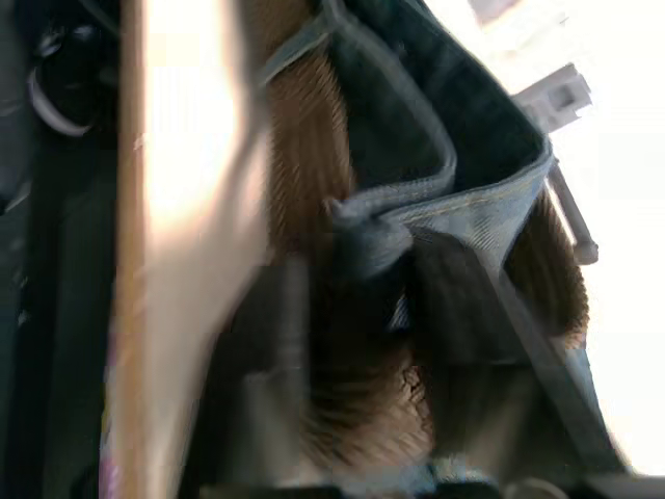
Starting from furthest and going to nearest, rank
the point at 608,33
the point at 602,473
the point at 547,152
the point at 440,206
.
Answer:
the point at 608,33 > the point at 547,152 > the point at 440,206 > the point at 602,473

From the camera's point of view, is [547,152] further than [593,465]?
Yes

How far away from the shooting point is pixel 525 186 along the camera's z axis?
0.129 m

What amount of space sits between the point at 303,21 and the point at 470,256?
0.587 feet

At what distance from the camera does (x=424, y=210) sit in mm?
95

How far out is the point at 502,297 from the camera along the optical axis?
65 mm

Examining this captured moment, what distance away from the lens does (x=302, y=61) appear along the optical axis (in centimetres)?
20.2

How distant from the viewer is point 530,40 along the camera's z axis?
855 mm

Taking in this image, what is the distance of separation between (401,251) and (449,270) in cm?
1.2

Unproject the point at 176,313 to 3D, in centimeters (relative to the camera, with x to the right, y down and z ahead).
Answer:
(-6.1, 2.7, 15.8)

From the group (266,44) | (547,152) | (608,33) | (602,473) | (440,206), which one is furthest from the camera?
(608,33)

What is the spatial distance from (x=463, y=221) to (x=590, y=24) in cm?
99.1

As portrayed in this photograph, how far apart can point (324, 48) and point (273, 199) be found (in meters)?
0.101

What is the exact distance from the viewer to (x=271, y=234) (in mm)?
137

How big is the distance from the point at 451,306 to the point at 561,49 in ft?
3.449

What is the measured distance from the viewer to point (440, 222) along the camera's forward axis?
3.94 inches

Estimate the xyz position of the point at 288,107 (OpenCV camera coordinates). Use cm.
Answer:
(-2.0, -6.5, 19.2)

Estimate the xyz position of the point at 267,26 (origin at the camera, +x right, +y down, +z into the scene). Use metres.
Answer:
(-0.034, -0.116, 0.214)

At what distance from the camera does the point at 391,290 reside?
82mm

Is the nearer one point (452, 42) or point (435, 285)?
point (435, 285)

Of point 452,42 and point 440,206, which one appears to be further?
point 452,42

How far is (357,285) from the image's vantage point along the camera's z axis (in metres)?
0.083
